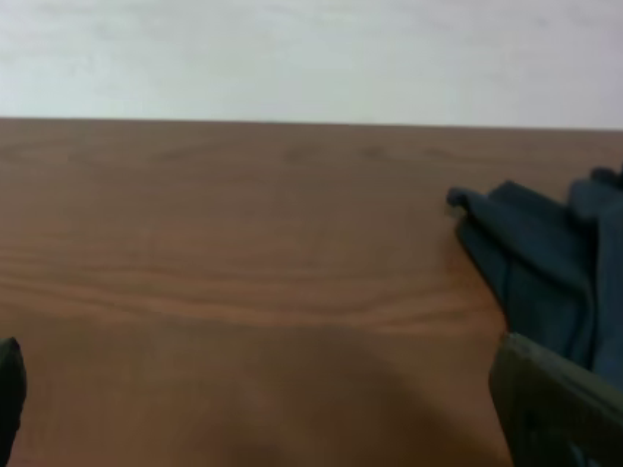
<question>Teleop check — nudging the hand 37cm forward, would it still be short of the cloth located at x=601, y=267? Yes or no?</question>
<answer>no</answer>
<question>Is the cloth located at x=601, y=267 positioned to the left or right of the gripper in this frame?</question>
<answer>right</answer>
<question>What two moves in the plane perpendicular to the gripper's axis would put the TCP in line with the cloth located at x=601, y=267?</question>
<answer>right 23.3cm and down 10.1cm</answer>
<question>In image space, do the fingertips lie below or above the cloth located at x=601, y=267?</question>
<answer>below</answer>
